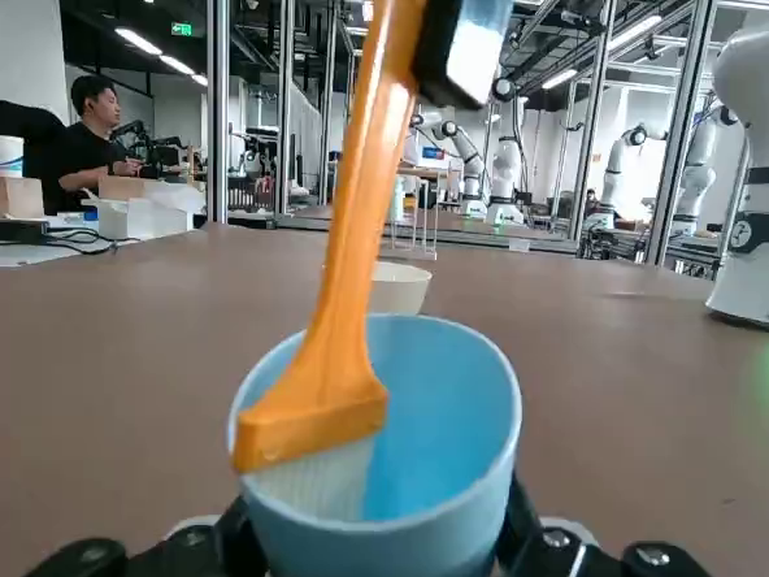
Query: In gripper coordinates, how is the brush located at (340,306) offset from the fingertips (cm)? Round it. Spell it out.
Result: one centimetre to the left, six centimetres up and five centimetres back
